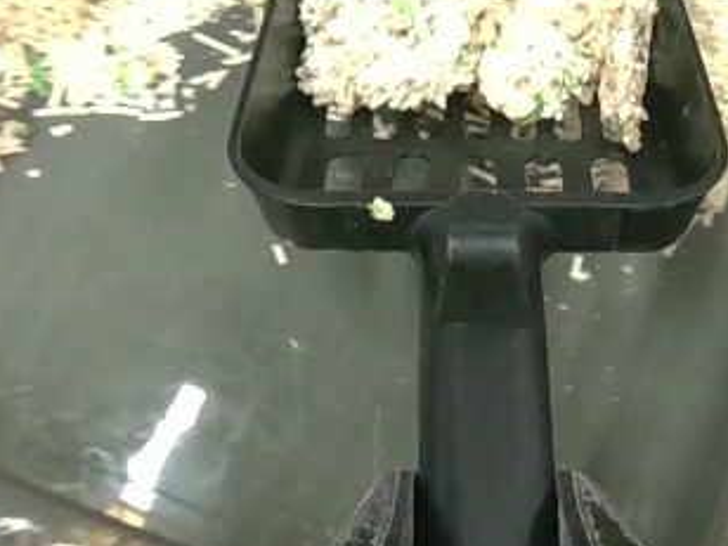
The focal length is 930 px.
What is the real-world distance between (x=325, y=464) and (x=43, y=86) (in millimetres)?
128

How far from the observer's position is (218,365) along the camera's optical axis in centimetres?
24.5

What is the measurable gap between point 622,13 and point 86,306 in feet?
0.505

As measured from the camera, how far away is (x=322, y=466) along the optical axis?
236 millimetres

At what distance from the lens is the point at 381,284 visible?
25.2 cm

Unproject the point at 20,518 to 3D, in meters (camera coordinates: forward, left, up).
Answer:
(0.234, 0.083, -0.060)

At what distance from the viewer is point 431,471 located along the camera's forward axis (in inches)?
5.34

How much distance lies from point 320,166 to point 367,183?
0.041 feet

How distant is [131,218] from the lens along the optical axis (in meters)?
0.259

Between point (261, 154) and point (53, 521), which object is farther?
point (53, 521)

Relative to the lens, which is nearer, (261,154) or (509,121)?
(261,154)

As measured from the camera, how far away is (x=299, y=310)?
0.250 meters

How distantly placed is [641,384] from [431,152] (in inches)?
3.34

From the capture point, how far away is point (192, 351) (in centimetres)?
24.7

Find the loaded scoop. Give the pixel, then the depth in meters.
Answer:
(481, 291), 0.156 meters

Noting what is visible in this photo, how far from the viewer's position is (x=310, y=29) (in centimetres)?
23.6

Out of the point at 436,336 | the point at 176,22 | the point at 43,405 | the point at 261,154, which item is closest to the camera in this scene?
the point at 436,336

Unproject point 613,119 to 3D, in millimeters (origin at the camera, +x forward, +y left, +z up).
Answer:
(218, -59, 36)
